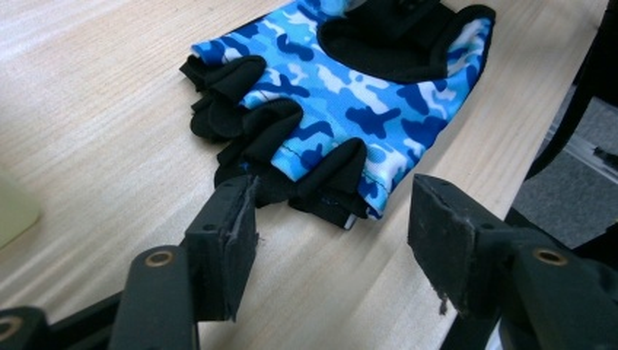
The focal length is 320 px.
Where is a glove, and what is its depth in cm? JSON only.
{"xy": [335, 83], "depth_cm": 12.5}
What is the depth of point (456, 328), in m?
0.11
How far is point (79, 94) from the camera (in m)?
0.12
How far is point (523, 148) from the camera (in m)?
0.15
